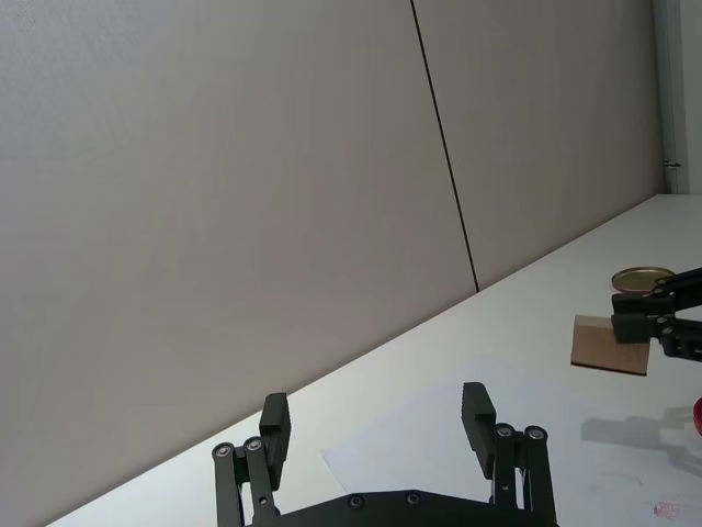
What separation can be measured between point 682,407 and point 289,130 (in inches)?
17.34

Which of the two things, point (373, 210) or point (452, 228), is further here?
point (452, 228)

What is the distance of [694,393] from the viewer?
0.336m

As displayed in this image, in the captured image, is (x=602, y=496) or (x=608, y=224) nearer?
(x=602, y=496)

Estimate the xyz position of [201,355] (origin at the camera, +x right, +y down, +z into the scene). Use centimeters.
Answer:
(-16.3, 9.8, 47.1)

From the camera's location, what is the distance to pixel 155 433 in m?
0.458

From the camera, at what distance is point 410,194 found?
0.577 m

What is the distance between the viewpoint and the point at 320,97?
49.4cm

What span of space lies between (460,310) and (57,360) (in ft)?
1.380

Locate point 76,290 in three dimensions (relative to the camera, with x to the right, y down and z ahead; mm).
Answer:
(-258, 23, 404)

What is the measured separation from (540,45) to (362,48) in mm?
303

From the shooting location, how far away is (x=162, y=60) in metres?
0.413

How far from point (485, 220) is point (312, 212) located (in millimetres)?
282

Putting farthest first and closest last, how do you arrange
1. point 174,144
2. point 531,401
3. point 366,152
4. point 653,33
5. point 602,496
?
1. point 653,33
2. point 366,152
3. point 174,144
4. point 531,401
5. point 602,496

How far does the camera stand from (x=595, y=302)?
1.519ft

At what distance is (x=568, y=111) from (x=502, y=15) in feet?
0.622

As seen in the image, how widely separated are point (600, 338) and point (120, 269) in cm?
41.7

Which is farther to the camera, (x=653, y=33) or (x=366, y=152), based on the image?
(x=653, y=33)

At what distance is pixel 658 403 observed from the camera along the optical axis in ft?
1.087

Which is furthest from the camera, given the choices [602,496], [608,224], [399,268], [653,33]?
[653,33]

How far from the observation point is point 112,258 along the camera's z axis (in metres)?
0.415

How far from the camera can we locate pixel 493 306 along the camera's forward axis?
49.8 centimetres

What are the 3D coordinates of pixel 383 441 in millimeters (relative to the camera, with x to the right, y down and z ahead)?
(28, 145, 355)
